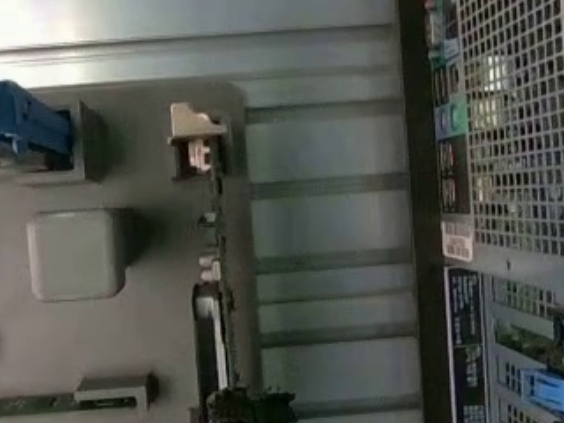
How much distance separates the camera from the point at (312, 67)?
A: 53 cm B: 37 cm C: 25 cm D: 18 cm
B: 37 cm
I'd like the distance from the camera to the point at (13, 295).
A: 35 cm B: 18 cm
A: 35 cm
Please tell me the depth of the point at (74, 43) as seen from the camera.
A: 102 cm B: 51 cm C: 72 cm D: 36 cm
D: 36 cm
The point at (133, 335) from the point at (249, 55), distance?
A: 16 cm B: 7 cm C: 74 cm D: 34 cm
A: 16 cm
